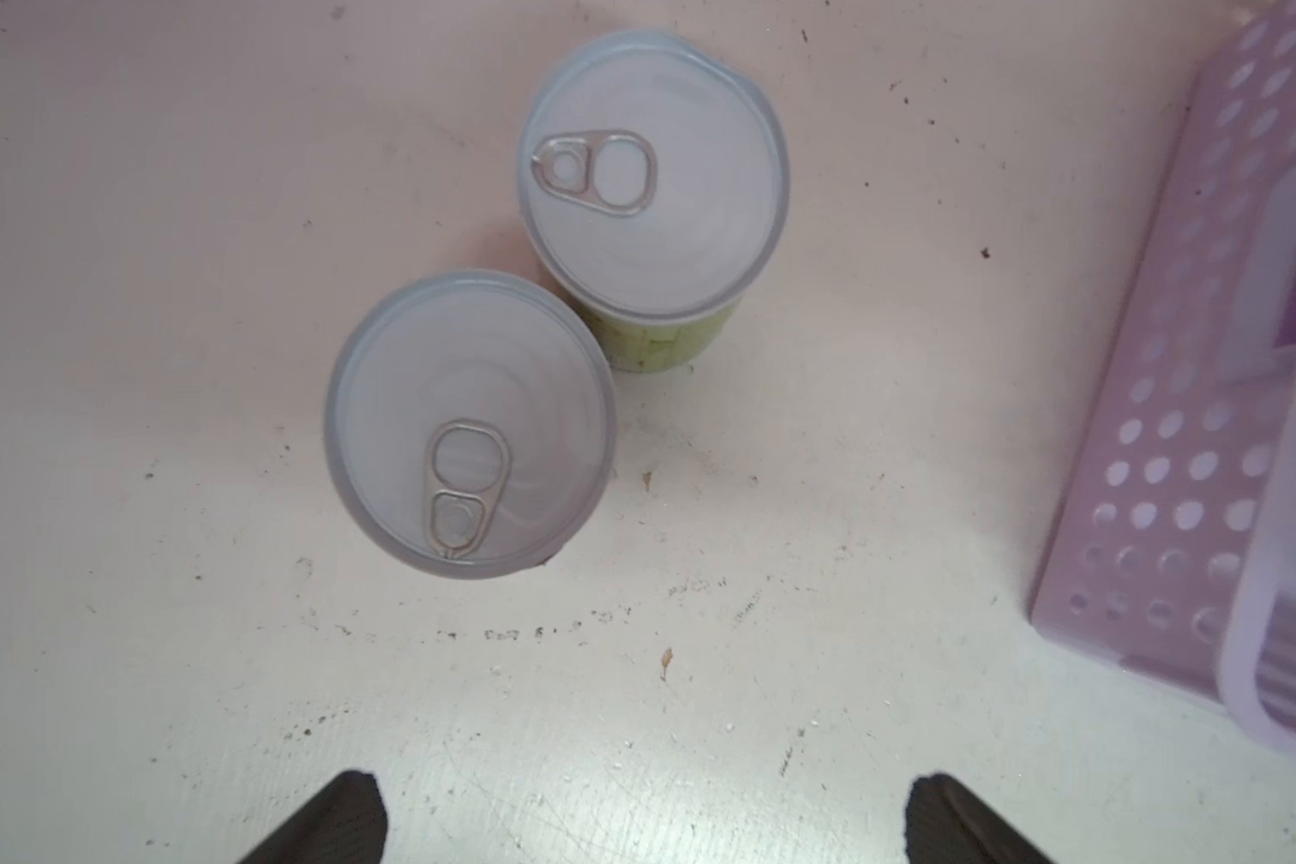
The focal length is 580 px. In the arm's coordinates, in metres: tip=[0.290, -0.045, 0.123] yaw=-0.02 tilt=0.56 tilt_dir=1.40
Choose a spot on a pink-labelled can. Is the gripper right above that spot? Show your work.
Pink-labelled can: at (471, 427)
Spot straight below the gripper: (613, 657)
Offset right in the picture ≈ -0.039 m
Offset up in the picture ≈ 0.068 m
Picture right, in the arm's axes = (cos(yaw), sin(yaw)) = (cos(-0.02), sin(-0.02)) = (1.000, -0.020)
Picture up, in the arm's axes = (-sin(yaw), cos(yaw)) = (0.020, 1.000)
Move = offset right × picture right + offset up × picture up = -0.039 × (1.000, -0.020) + 0.068 × (0.020, 1.000) = (-0.038, 0.069) m
New position = tip + move = (0.290, -0.045) + (-0.038, 0.069) = (0.252, 0.024) m
Length of the move = √((-0.038)² + 0.069²) = 0.079 m
Lined up (within 0.02 m)? 0.079 ≥ 0.02, so no
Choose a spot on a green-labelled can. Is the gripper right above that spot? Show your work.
Green-labelled can: at (653, 176)
Spot straight below the gripper: (613, 657)
Offset right in the picture ≈ 0.008 m
Offset up in the picture ≈ 0.132 m
Picture right, in the arm's axes = (cos(yaw), sin(yaw)) = (cos(-0.02), sin(-0.02)) = (1.000, -0.020)
Picture up, in the arm's axes = (-sin(yaw), cos(yaw)) = (0.020, 1.000)
Move = offset right × picture right + offset up × picture up = 0.008 × (1.000, -0.020) + 0.132 × (0.020, 1.000) = (0.011, 0.132) m
New position = tip + move = (0.290, -0.045) + (0.011, 0.132) = (0.301, 0.087) m
Length of the move = √(0.011² + 0.132²) = 0.132 m
Lined up (within 0.02 m)? 0.132 ≥ 0.02, so no
